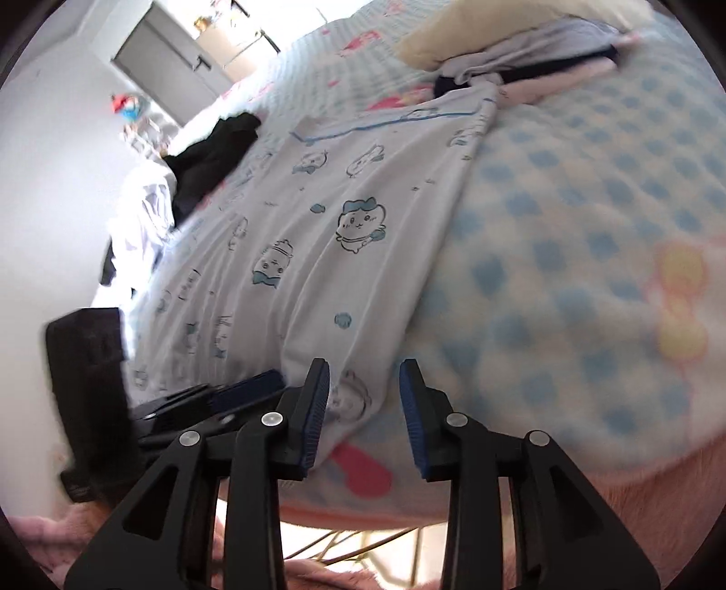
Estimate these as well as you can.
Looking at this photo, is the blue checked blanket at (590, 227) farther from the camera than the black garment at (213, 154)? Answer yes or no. No.
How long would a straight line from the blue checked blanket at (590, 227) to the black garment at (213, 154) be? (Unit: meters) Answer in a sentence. The distance separating the blue checked blanket at (590, 227) and the black garment at (213, 154) is roughly 0.573 metres.
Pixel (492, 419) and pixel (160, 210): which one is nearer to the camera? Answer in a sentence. Between pixel (492, 419) and pixel (160, 210), the lens is nearest to pixel (492, 419).
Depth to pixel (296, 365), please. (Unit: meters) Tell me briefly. The distance between the lens and pixel (296, 365) is 0.161 metres.
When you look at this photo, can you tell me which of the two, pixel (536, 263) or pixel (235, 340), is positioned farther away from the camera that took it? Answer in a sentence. Comparing pixel (235, 340) and pixel (536, 263), the more distant object is pixel (235, 340).
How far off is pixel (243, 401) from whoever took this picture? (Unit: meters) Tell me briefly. Along the camera's viewing axis, pixel (243, 401) is 0.165 metres out.
